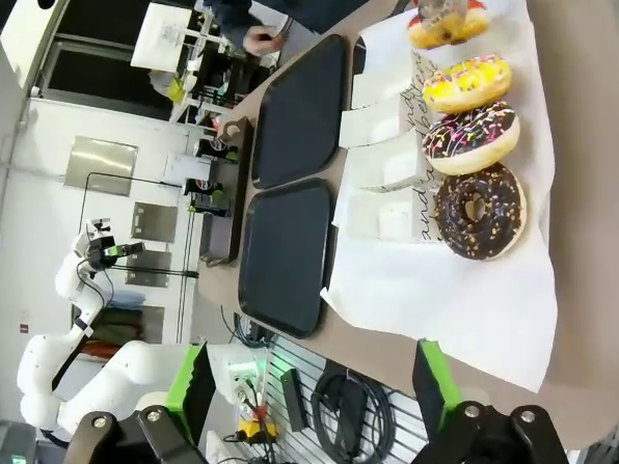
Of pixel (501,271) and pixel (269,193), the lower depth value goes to pixel (501,271).
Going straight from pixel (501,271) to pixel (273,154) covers 50.5cm.
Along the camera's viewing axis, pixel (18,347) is 285.2cm out.
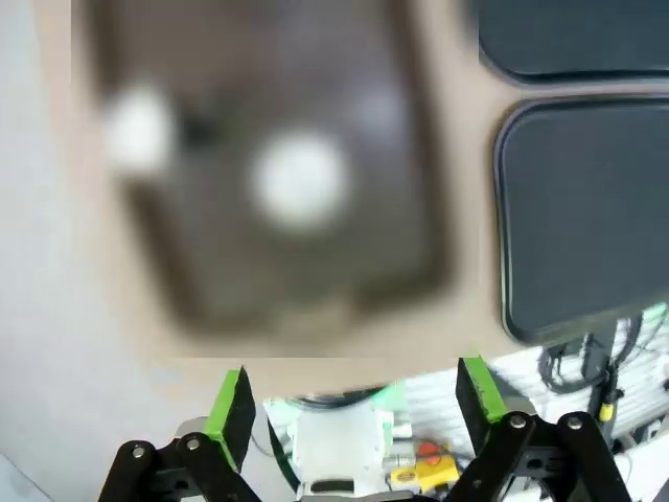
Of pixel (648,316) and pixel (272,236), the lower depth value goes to pixel (272,236).
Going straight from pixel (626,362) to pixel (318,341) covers 67.0cm.
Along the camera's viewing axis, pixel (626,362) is 61.5cm out.
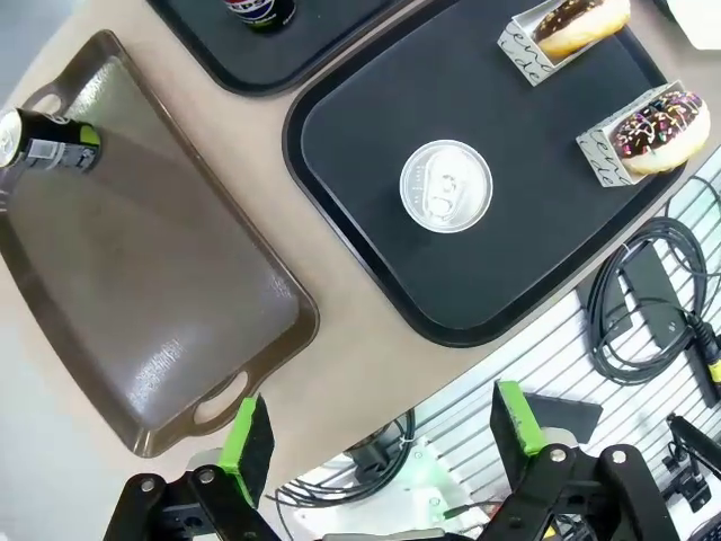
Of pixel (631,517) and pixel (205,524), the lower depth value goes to pixel (631,517).
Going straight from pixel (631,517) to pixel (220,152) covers 36.9cm.
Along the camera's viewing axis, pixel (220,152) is 33.2cm out.
